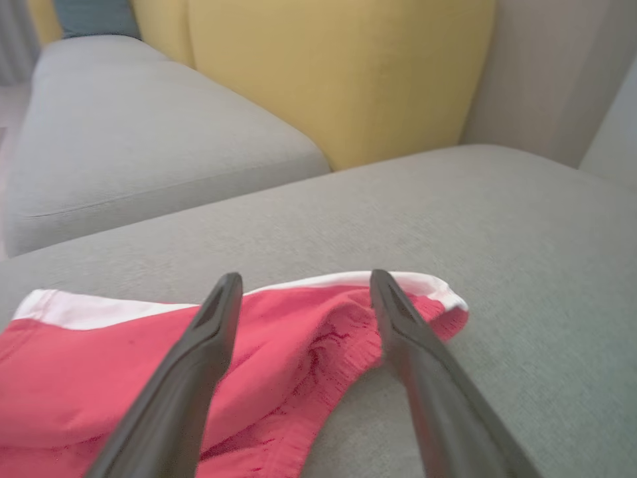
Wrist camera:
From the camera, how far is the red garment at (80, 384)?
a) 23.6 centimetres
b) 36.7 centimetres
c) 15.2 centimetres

c

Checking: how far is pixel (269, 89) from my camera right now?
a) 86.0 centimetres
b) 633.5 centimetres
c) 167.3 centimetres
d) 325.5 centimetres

a

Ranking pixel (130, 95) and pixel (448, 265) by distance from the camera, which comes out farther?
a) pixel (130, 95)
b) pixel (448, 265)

a

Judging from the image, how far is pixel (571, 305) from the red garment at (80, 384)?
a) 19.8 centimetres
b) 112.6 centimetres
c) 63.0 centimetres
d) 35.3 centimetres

d

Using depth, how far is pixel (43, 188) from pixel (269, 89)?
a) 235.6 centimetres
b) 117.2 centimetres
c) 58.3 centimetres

c

